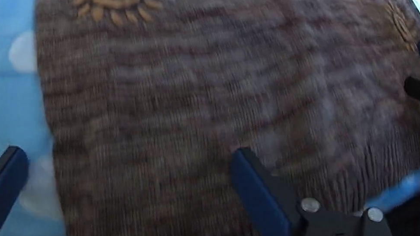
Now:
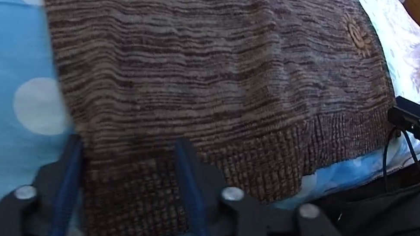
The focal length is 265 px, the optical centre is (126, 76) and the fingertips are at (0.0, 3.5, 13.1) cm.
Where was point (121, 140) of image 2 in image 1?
[135, 226]
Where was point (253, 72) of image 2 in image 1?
[293, 113]
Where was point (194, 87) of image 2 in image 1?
[221, 148]
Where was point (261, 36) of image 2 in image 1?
[300, 64]
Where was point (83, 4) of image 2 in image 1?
[79, 65]
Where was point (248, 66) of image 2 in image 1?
[286, 107]
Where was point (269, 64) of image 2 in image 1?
[311, 101]
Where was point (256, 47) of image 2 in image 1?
[295, 80]
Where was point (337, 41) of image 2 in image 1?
[384, 41]
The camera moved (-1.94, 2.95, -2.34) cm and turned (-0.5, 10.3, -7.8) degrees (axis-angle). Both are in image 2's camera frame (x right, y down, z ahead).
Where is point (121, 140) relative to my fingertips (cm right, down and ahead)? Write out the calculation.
In image 1: (135, 226)
Lens distortion: too large to triangulate
Estimated depth ~ 11.6 cm
Right of the camera = (x - centre x) * depth / focal length = (121 - 126) * 11.6 / 265 = -0.2 cm
Down from the camera = (y - centre y) * depth / focal length = (140 - 76) * 11.6 / 265 = 2.8 cm
From the fingertips = (right, down, depth) - fingertips = (-0.2, 2.8, 11.6) - (0.0, 3.5, 13.1) = (-0.2, -0.7, -1.5) cm
Is that point where the fingertips would close? yes
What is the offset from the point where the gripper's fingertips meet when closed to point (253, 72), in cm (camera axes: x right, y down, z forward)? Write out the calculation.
In image 1: (293, 113)
Lens distortion: too large to triangulate
Estimated depth ~ 14.8 cm
Right of the camera ~ 7.8 cm
Down from the camera ~ -0.3 cm
From the fingertips = (right, down, depth) - fingertips = (7.8, -0.3, 14.8) - (0.0, 3.5, 13.1) = (7.8, -3.8, 1.7) cm
Is that point where the fingertips would close? no
